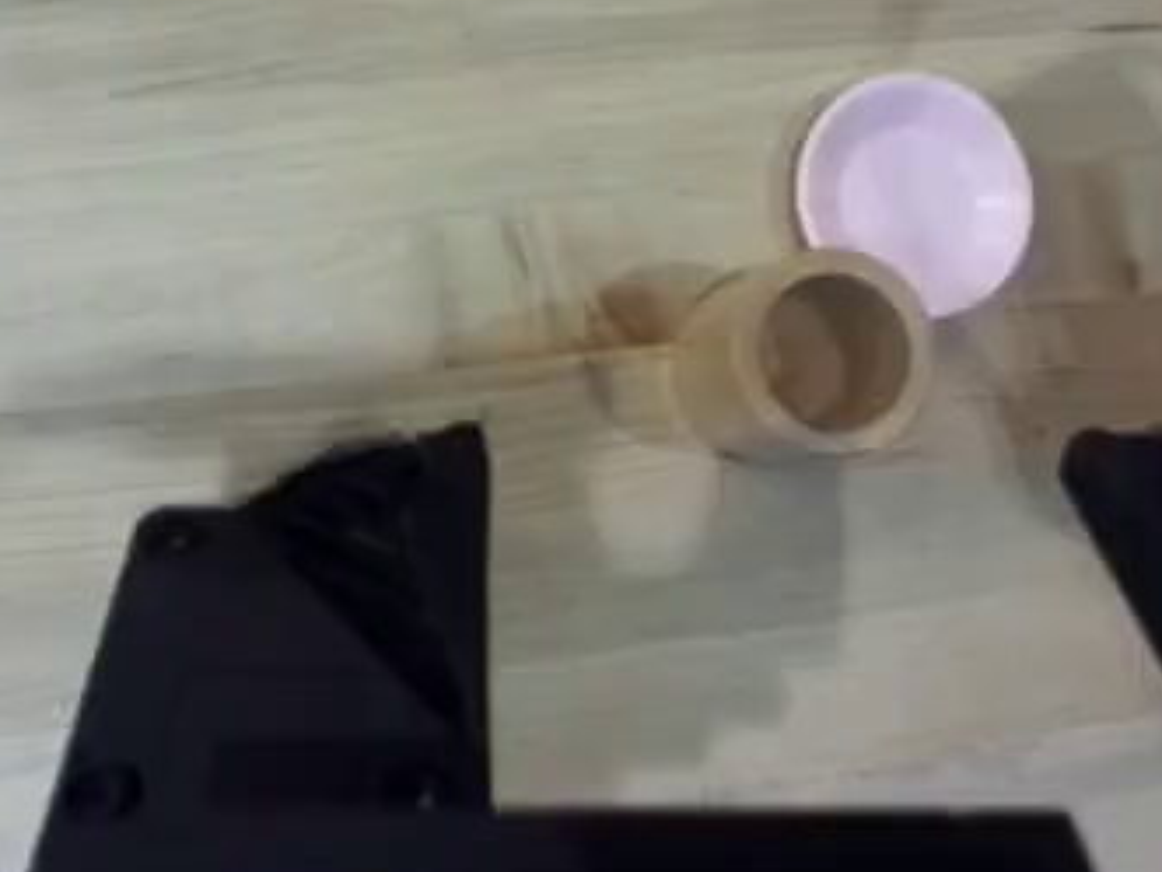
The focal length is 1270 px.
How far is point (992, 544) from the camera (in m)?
0.411
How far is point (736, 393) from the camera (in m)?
0.349
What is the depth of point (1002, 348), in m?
0.418
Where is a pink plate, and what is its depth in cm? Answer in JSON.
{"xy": [915, 197], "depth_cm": 41.2}
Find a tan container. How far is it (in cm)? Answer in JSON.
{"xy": [799, 362], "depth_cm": 37.7}
